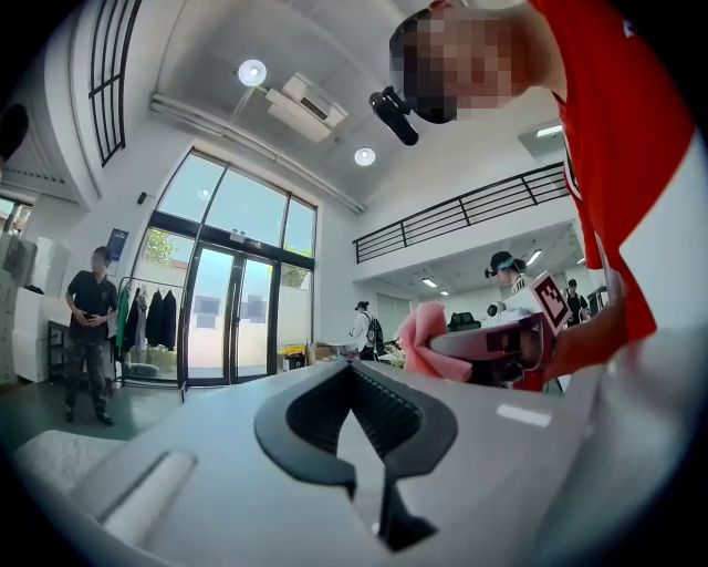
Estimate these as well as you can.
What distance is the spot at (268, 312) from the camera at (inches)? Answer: 122.9 in
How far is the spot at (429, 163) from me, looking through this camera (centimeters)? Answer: 393.3 cm
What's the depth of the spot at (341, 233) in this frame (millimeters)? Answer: 4955 mm
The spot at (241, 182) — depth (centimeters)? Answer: 313.8 cm
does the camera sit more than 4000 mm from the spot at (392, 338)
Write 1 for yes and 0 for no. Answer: 1
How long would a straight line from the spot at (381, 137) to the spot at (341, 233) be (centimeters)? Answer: 301.3 cm
